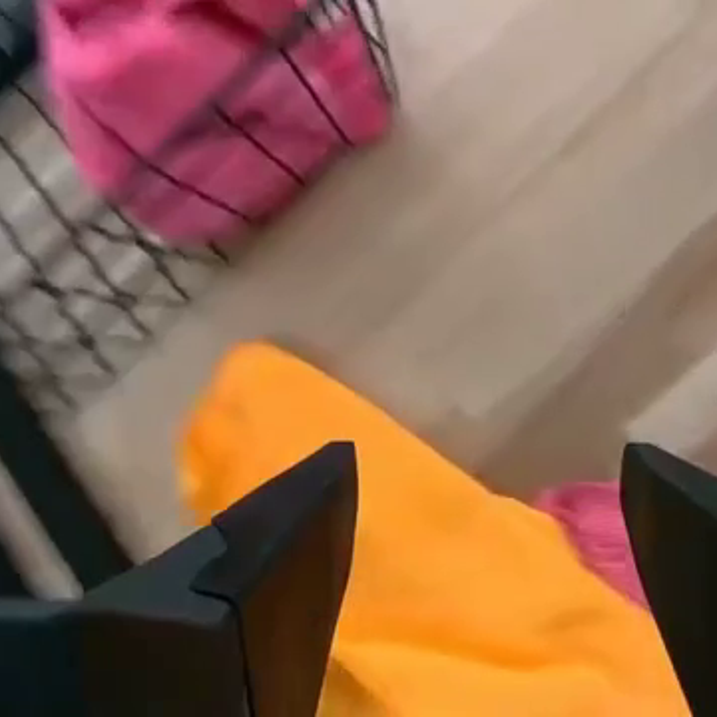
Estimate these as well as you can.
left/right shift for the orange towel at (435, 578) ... left 0.012 meters
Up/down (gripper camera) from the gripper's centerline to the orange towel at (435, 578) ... down
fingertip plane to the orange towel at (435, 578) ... 0.121 meters
